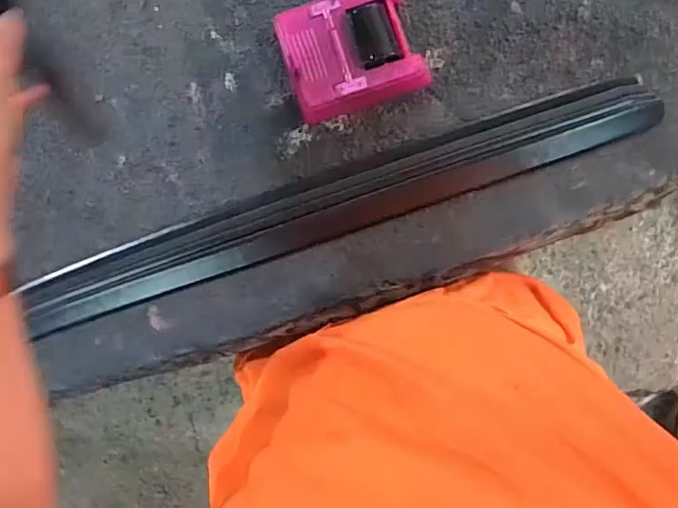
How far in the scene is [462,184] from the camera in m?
0.468

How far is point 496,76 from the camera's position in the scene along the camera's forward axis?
0.454 m

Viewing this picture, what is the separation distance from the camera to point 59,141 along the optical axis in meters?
0.505

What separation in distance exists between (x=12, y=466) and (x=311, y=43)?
389 millimetres

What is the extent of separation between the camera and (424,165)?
0.472 meters

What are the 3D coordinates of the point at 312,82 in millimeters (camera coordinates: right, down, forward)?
(-22, -139, 440)

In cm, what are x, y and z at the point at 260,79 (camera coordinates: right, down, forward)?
(-7.1, -15.6, 47.9)

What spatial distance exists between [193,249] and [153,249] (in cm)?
4.1

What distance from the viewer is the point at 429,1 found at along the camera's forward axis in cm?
45.0

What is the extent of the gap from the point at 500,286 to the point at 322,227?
195mm

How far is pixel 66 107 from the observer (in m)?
0.503

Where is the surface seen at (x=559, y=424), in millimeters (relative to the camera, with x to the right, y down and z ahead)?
(127, 102, 296)

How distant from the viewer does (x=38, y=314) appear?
0.522 meters

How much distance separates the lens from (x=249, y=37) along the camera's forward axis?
47.6 centimetres

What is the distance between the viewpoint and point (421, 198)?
47.6cm
